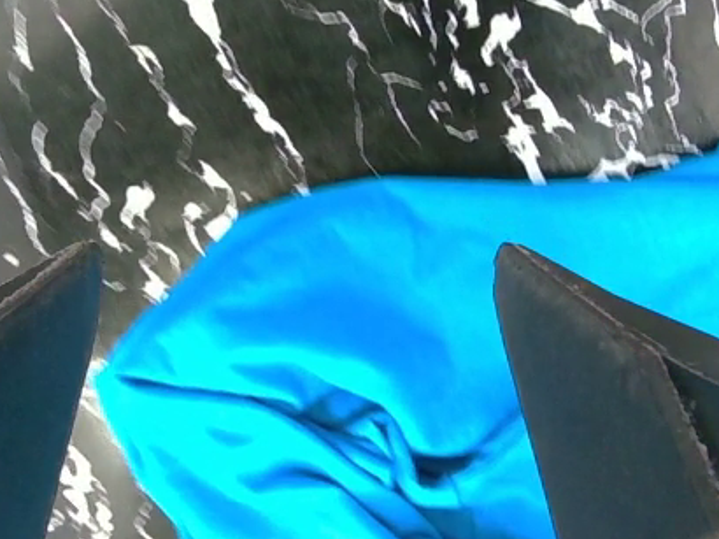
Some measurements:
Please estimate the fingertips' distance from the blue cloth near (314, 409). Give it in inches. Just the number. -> 7
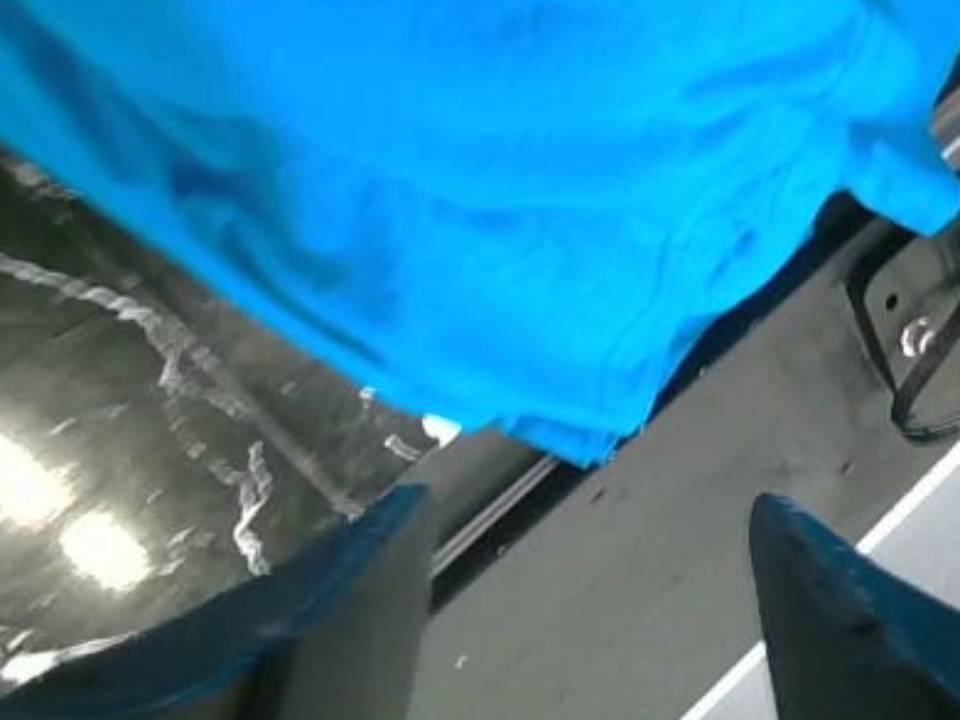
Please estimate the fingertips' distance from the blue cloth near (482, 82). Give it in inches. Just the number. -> 4
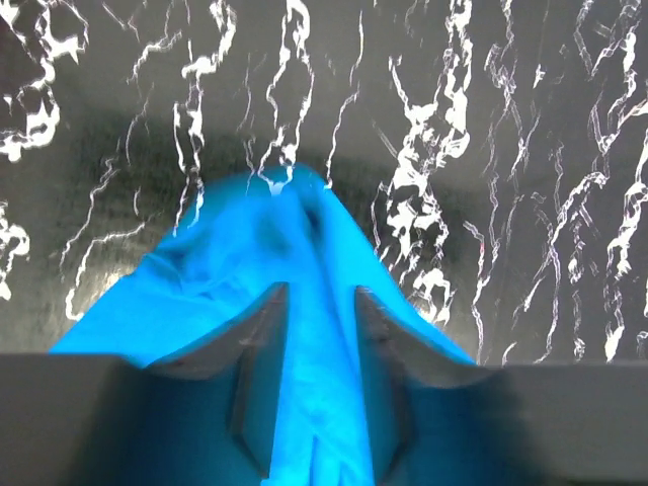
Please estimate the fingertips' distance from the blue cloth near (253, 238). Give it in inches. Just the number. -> 5
